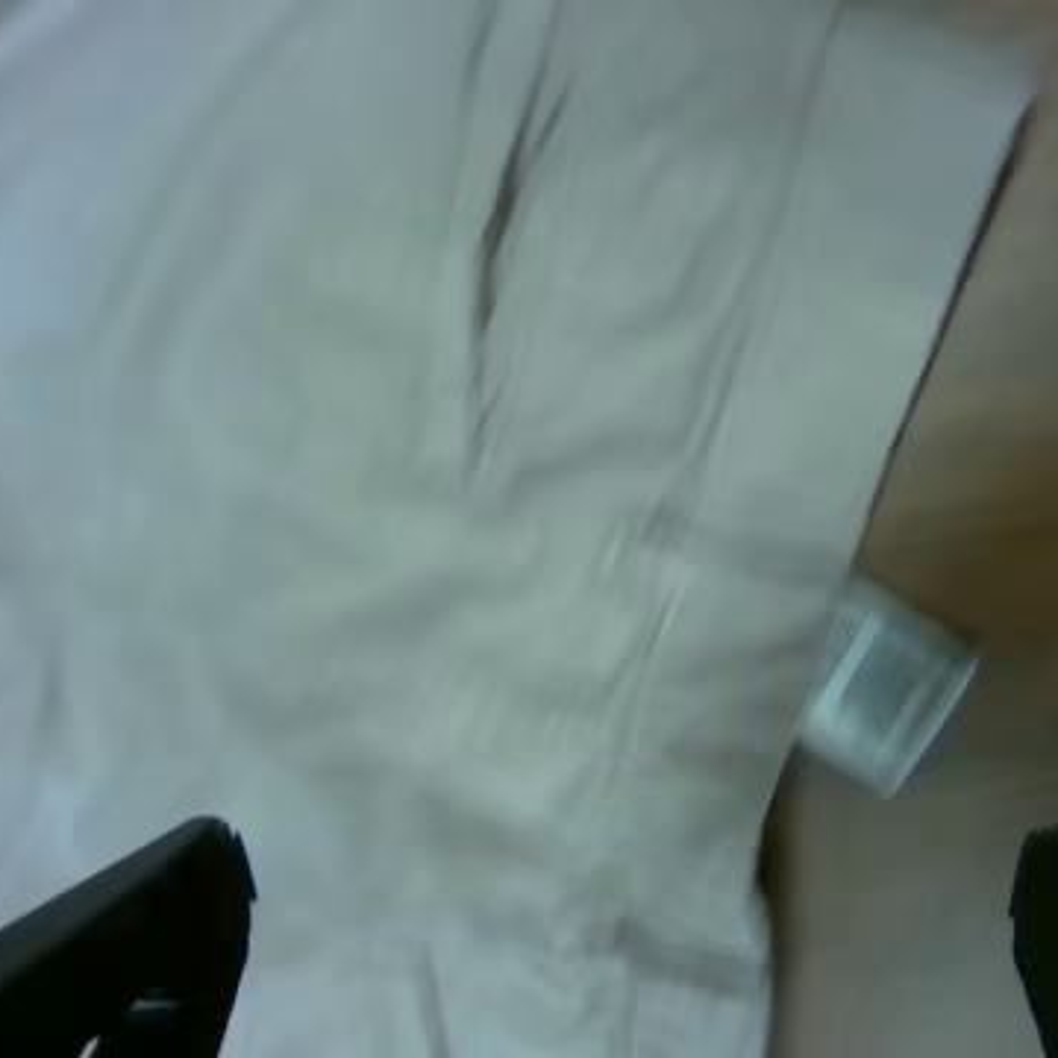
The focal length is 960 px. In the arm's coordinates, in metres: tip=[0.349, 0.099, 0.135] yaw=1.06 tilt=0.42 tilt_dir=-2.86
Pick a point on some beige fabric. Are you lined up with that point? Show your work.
Beige fabric: at (315, 351)
Where the gripper would land: (813, 589)
Offset right in the picture ≈ -0.139 m
Offset up in the picture ≈ 0.058 m
Picture right, in the arm's axes = (cos(yaw), sin(yaw)) = (cos(1.06), sin(1.06)) = (0.489, 0.872)
Picture up, in the arm's axes = (-sin(yaw), cos(yaw)) = (-0.872, 0.489)
Move = offset right * picture right + offset up * picture up = -0.139 * (0.489, 0.872) + 0.058 * (-0.872, 0.489) = (-0.119, -0.093) m
Goal = tip + move = (0.349, 0.099) + (-0.119, -0.093) = (0.230, 0.006) m
Length of the move = sqrt((-0.119)^2 + (-0.093)^2) = 0.151 m
Lined up (within 0.02 m)? 0.151 >= 0.02, so no
